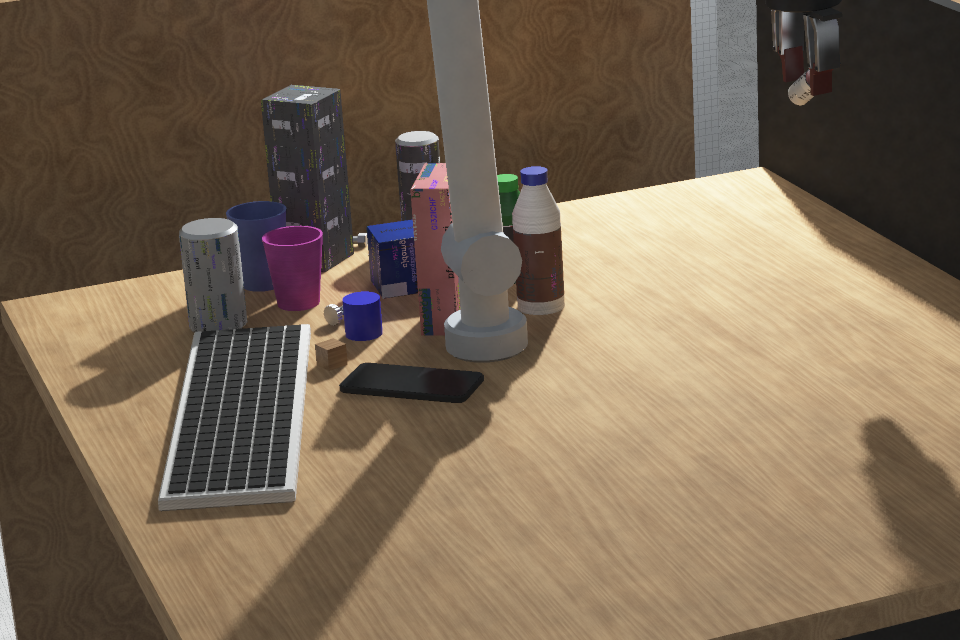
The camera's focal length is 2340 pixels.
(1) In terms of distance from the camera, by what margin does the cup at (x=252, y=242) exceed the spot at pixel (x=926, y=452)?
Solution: The cup at (x=252, y=242) is 0.49 m farther back.
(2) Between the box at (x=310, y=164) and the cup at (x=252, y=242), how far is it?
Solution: Close to 0.12 m.
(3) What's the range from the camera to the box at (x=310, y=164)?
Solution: About 2.77 m.
